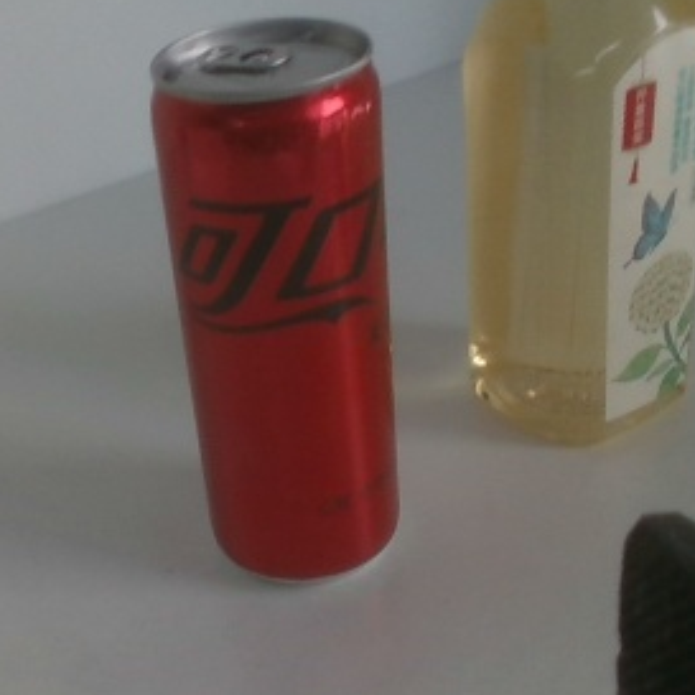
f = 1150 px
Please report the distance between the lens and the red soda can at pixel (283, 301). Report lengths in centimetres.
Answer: 28.2 centimetres.
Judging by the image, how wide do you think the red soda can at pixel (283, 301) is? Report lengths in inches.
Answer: 2.1 inches.
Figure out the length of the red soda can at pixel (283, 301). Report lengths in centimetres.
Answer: 15.7 centimetres.
